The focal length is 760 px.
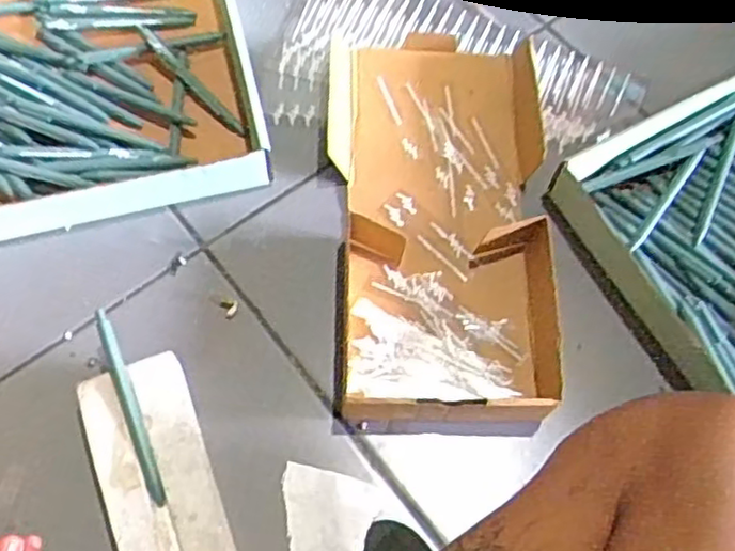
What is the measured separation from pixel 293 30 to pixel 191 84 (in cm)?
11.4

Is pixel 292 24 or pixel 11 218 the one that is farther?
pixel 292 24

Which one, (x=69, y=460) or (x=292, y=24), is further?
(x=292, y=24)

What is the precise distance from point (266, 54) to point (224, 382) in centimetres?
31.4

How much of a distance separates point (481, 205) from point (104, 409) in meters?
0.342

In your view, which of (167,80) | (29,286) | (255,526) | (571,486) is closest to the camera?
(571,486)

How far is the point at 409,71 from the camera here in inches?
27.66

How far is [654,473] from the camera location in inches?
16.37

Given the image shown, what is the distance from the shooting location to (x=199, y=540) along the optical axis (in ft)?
1.644

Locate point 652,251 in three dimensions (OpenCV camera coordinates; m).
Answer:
(0.232, -0.020, 0.622)

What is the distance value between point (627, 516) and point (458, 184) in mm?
326

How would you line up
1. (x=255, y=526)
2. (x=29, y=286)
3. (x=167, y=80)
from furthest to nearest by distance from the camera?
(x=167, y=80)
(x=29, y=286)
(x=255, y=526)

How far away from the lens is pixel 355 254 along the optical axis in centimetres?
61.0

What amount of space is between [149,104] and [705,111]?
0.486m

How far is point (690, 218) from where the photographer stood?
625 millimetres

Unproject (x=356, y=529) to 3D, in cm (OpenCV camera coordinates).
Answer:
(-0.8, 17.8, 53.4)

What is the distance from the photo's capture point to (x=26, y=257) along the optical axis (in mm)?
610

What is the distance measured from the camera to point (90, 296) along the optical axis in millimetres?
607

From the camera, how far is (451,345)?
60.2 centimetres

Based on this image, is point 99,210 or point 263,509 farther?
point 99,210

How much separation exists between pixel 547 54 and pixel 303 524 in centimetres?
47.4

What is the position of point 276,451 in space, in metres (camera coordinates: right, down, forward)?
(-0.069, 0.132, 0.570)

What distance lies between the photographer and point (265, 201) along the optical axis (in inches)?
25.45
